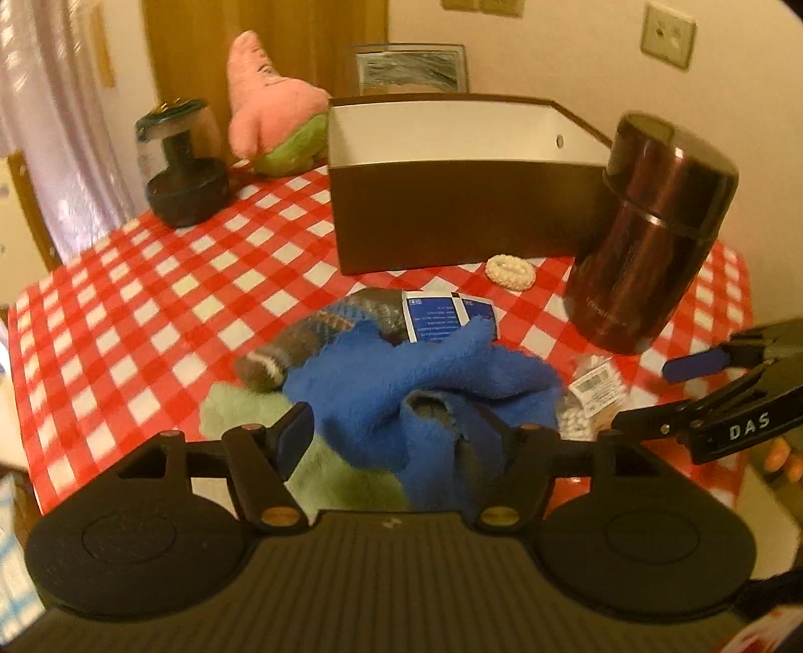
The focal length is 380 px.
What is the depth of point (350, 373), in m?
0.204
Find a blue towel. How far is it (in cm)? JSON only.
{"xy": [364, 386], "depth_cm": 19.0}
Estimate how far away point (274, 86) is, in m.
0.445
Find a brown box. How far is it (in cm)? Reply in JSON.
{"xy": [436, 180], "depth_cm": 30.1}
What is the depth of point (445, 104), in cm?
46.8
